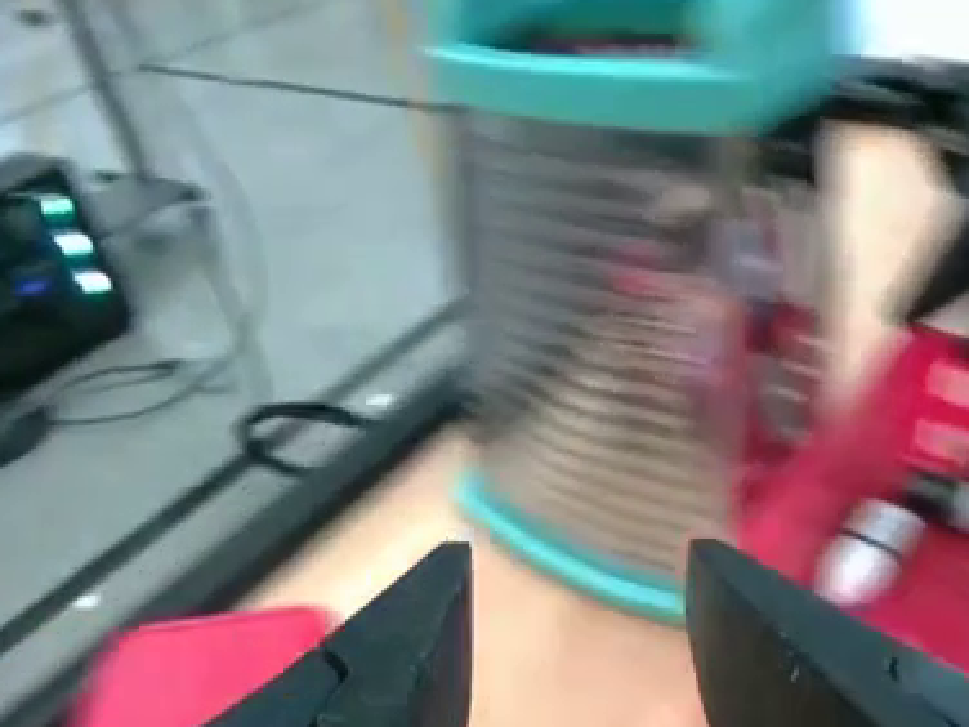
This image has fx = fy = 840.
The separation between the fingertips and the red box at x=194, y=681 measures 15.1 centimeters.
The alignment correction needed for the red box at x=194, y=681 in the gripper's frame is 9.1 centimeters to the left and 8.5 centimeters down.
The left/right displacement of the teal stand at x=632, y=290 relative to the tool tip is 3.0 centimeters to the right.
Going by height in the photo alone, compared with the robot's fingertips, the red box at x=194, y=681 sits lower.
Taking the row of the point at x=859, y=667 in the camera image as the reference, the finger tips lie above it.
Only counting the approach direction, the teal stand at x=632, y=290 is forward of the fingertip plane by 14.9 centimeters.
